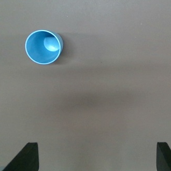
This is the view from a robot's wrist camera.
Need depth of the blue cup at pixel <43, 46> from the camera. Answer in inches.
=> 21.2
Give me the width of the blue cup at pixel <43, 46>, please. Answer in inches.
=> 3.7
